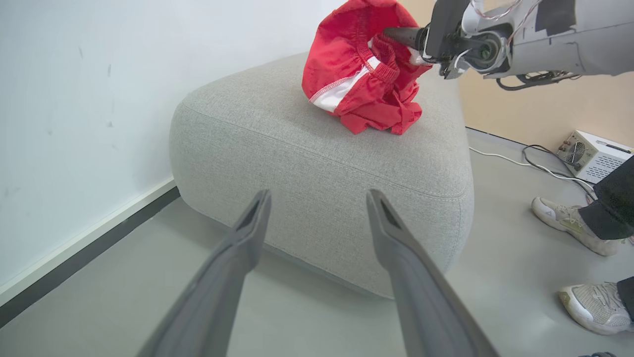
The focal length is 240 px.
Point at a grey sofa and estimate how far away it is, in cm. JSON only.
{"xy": [322, 163], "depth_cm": 35.3}
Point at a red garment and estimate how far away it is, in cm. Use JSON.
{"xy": [364, 84], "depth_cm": 32.2}
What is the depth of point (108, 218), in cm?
47.7
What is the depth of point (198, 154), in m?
0.41
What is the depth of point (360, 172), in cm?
34.5
